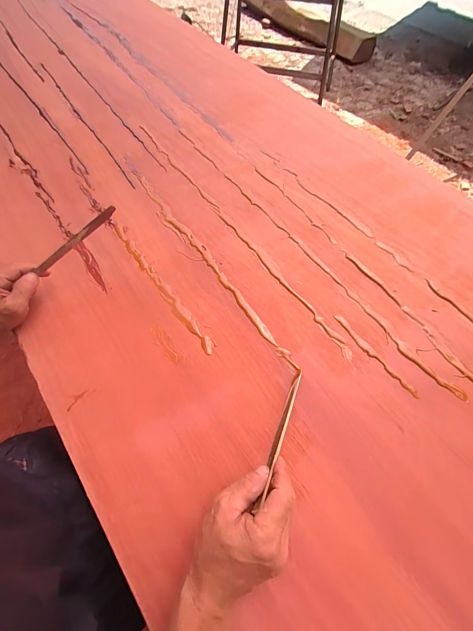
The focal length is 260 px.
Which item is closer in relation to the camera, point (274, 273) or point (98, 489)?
point (98, 489)

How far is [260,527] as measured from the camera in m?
0.237

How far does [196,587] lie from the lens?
23.3cm

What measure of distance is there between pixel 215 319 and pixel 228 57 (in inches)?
27.26

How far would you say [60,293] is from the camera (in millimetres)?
442

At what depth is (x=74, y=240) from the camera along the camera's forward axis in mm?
404

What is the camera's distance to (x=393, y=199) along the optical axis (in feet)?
1.639

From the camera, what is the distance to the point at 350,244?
1.506 feet

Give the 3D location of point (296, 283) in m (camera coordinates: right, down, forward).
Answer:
(0.099, -0.053, 0.437)

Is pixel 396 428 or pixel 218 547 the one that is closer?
pixel 218 547

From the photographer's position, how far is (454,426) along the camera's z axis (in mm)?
342

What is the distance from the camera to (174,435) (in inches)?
13.96

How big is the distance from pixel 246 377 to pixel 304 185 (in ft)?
1.278

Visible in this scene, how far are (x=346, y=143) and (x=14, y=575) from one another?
795mm

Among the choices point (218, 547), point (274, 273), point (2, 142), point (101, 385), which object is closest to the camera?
point (218, 547)

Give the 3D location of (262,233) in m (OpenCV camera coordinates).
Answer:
(0.047, -0.147, 0.474)

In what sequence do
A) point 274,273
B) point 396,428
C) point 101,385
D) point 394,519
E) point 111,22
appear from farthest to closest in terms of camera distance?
point 111,22 → point 274,273 → point 101,385 → point 396,428 → point 394,519

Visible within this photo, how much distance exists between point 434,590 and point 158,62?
1.131m

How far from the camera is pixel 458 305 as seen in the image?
40.8 cm

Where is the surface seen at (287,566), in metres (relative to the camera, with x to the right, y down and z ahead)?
(0.057, 0.281, 0.294)

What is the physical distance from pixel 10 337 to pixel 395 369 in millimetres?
1702

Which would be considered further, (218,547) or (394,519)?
(394,519)

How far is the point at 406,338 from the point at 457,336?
0.072 meters
